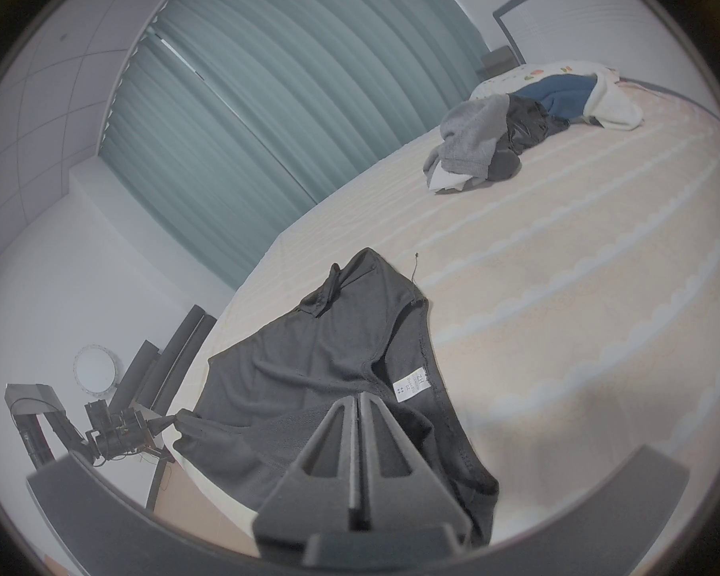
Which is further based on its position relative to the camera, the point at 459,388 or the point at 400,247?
the point at 400,247

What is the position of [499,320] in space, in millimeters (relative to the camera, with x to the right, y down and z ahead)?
(120, 27, 156)

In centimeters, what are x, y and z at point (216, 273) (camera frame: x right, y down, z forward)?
(-175.7, -18.6, 220.0)

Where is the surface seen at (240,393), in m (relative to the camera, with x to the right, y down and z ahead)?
(-0.218, 0.192, 0.315)

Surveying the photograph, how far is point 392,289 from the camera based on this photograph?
24.3 centimetres

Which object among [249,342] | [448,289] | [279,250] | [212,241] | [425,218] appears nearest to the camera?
[448,289]

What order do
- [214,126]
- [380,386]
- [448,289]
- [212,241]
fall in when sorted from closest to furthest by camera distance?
[380,386] < [448,289] < [214,126] < [212,241]

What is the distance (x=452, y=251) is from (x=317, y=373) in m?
0.226

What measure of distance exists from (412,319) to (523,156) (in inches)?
14.79

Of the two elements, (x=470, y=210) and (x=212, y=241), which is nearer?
(x=470, y=210)

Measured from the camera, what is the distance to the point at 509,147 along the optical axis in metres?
0.280

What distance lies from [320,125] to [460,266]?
153.4 centimetres

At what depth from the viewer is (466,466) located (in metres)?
0.097

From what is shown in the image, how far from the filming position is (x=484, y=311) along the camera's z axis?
6.70 inches

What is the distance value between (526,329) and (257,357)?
0.416 meters

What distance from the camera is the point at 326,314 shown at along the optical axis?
1.051 feet

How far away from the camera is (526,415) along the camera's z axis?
9.9cm

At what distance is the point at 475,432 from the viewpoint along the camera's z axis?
0.370 ft

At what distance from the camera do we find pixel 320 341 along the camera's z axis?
278 mm

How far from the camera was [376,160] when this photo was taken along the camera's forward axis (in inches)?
53.14

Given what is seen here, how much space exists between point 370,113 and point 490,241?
57.22 inches

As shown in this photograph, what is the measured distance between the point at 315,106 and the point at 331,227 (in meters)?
1.160

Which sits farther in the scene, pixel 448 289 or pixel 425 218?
pixel 425 218
